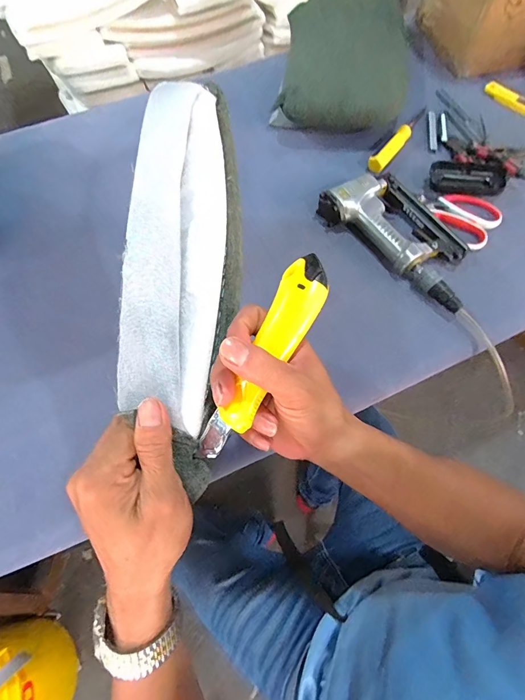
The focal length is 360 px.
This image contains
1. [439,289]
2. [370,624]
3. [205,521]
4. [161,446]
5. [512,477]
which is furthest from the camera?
[512,477]

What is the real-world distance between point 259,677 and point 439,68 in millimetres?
1125

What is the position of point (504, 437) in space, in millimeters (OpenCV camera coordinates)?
(768, 279, 1137)

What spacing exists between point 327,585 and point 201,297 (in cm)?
45.6

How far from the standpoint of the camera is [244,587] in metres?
0.561

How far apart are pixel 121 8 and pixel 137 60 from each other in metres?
0.114

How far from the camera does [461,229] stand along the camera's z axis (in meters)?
0.539

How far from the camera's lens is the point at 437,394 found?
1.171 m

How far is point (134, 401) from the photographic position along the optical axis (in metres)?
0.236

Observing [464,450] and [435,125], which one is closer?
[435,125]

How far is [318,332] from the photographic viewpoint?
479 millimetres

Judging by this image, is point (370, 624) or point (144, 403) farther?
point (370, 624)

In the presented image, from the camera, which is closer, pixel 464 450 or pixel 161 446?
pixel 161 446

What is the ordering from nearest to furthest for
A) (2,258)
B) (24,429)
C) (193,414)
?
(193,414) < (24,429) < (2,258)

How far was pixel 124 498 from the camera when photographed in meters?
0.213

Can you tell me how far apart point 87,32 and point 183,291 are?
1170 mm

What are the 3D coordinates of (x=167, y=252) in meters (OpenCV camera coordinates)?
(-0.077, -0.078, 0.288)

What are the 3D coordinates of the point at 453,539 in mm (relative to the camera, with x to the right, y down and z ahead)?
(164, 163, 308)

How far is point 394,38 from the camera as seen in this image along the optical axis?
0.687 metres

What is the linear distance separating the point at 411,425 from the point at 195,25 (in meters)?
1.410

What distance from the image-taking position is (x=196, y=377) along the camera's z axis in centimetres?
26.1

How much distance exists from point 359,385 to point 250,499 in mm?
339

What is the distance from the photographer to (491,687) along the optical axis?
221mm
